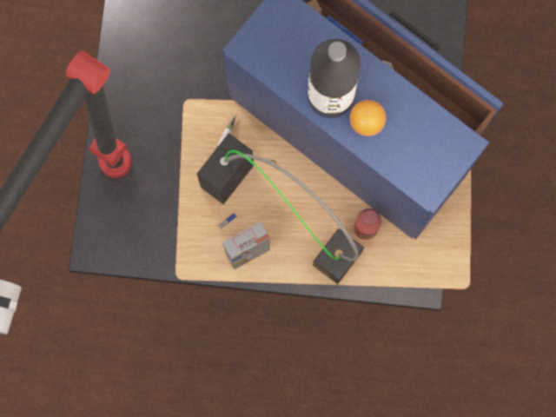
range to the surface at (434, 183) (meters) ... 2.6
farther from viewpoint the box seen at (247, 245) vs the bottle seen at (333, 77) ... box
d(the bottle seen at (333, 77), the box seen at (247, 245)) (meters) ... 0.5
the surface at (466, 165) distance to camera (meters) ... 2.6
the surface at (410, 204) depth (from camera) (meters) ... 2.7
